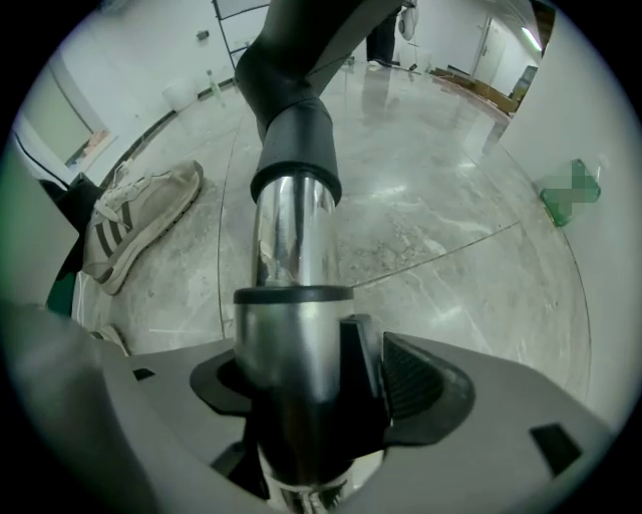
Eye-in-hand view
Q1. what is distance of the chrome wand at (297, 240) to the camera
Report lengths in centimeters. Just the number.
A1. 7.6

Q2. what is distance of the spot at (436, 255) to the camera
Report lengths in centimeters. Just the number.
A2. 12.6

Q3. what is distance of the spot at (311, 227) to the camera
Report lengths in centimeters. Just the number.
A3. 7.9

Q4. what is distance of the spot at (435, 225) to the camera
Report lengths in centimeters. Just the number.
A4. 13.8

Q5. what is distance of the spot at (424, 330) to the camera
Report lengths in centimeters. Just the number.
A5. 10.5

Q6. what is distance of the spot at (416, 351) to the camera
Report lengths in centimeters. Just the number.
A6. 7.1

